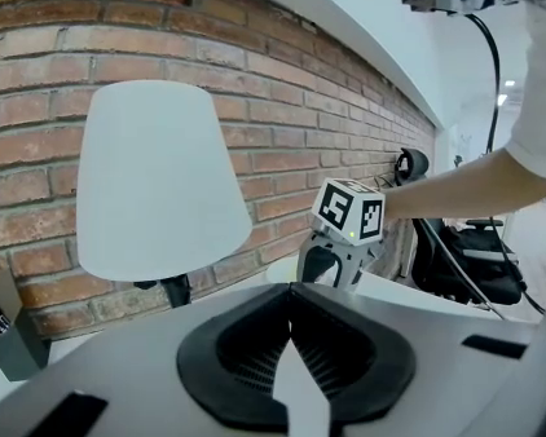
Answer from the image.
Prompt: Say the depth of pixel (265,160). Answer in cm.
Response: 44.5 centimeters from the camera.

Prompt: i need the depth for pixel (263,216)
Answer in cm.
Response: Estimated at 47.5 centimeters.

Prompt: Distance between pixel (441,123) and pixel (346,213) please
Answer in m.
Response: Best guess: 2.480 meters.

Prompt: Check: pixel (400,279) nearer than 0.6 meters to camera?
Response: nope

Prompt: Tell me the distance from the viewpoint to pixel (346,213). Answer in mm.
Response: Close to 238 millimeters.

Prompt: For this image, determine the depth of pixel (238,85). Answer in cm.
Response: 35.7 centimeters, roughly.

